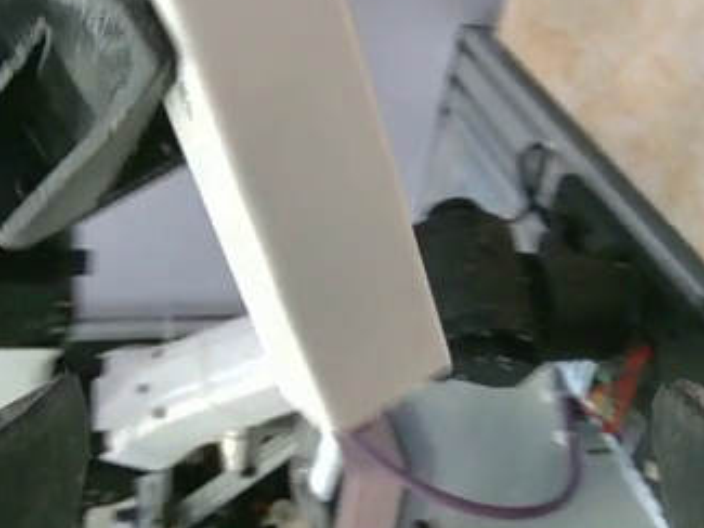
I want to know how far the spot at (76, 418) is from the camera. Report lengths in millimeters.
Roughly 142 mm.
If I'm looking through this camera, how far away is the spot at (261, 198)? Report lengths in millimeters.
Roughly 152 mm.
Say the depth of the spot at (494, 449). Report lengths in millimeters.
Roughly 704 mm.
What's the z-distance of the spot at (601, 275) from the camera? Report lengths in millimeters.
Roughly 504 mm.
